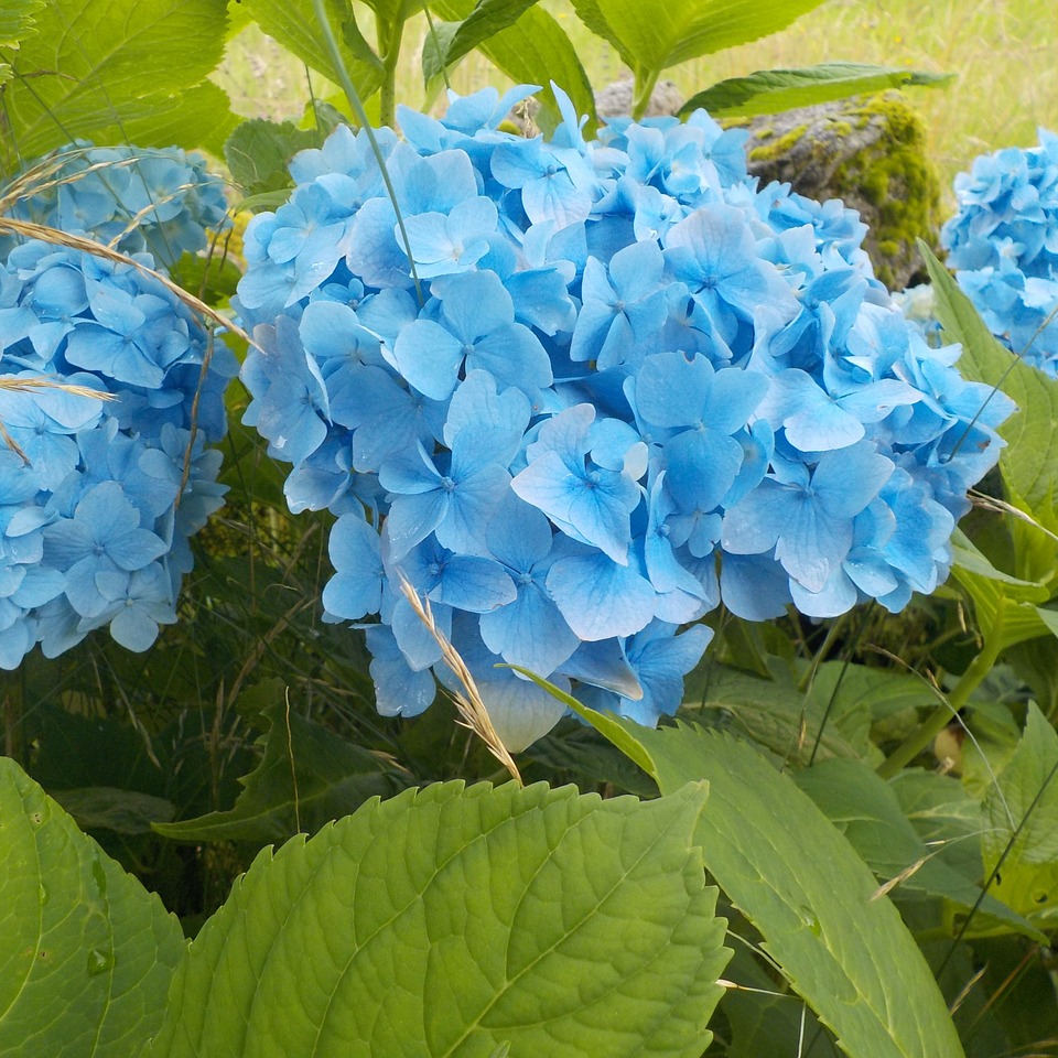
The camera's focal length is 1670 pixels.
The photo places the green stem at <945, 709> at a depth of 60 centimetres.
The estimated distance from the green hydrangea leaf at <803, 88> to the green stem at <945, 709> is 23 centimetres.
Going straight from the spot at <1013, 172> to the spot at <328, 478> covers 44 centimetres.
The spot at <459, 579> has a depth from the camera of 42 centimetres.
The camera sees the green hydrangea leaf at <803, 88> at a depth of 61 centimetres.
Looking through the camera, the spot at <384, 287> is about 44 centimetres away.
